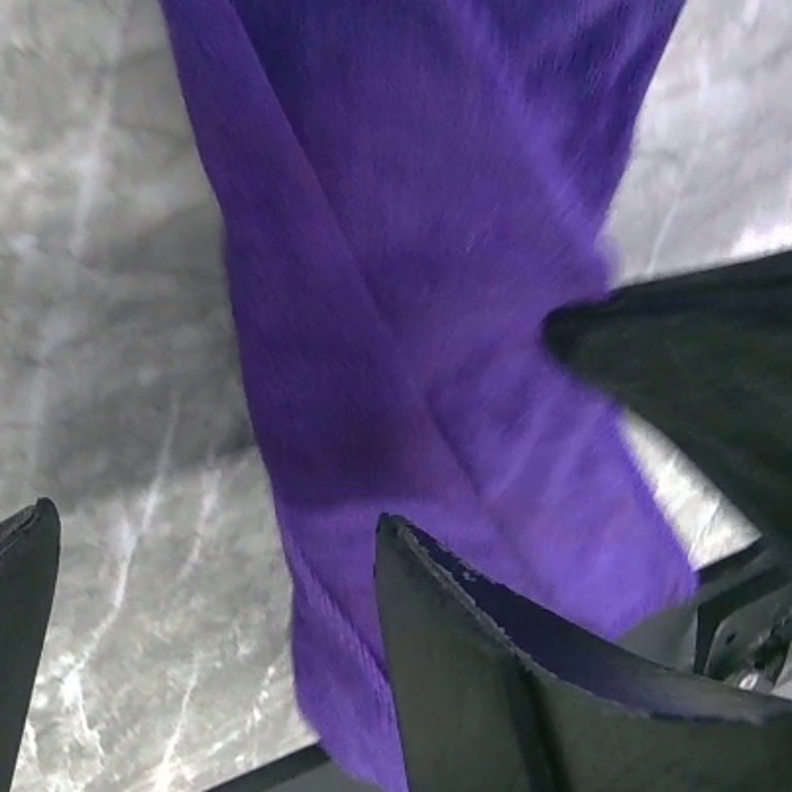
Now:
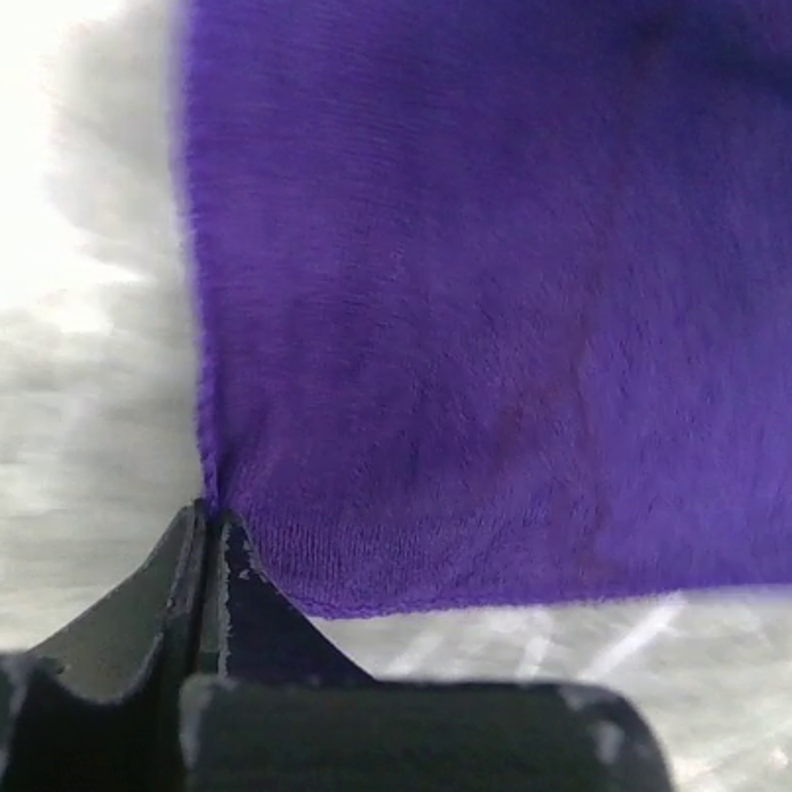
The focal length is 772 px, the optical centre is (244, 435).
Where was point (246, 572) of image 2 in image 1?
on the gripper
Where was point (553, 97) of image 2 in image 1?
out of view
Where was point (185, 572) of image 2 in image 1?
on the gripper
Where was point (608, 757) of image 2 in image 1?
on the gripper
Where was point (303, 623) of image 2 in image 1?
on the gripper
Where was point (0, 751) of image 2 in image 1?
on the gripper
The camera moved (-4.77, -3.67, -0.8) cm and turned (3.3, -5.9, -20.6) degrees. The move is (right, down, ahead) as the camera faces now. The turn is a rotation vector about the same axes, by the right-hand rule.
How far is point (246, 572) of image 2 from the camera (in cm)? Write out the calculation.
In image 1: it moves with the camera, so can't triangulate
Estimated depth ~ 10.8 cm
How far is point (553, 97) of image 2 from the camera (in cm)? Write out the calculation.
In image 1: out of view, so can't triangulate
Estimated depth ~ 12.8 cm
